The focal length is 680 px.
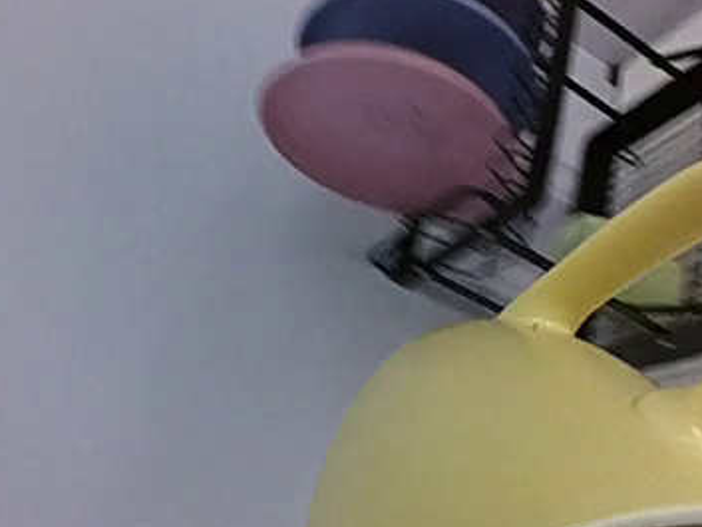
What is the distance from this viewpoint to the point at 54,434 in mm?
533

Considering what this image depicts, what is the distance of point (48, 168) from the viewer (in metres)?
0.605

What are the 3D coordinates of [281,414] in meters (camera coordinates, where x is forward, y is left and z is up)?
(0.602, 0.062, -0.136)

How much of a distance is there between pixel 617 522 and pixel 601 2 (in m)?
0.873

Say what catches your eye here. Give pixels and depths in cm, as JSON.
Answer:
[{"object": "mug", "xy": [585, 500], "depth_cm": 6.6}]

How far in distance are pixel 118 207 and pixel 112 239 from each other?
3.2cm

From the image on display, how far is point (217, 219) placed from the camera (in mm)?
643

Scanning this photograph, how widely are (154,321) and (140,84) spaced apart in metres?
0.251

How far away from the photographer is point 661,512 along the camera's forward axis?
63mm

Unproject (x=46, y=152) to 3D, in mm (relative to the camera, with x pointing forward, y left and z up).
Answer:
(609, 294, 109)

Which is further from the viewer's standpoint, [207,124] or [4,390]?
[207,124]

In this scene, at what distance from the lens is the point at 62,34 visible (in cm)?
65.2

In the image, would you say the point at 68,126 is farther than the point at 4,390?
Yes

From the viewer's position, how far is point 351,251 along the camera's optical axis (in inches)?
26.57

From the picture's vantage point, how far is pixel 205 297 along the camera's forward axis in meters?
0.615

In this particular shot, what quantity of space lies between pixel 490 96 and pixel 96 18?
0.462 metres

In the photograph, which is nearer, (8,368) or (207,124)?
(8,368)

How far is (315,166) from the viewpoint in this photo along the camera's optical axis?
525mm
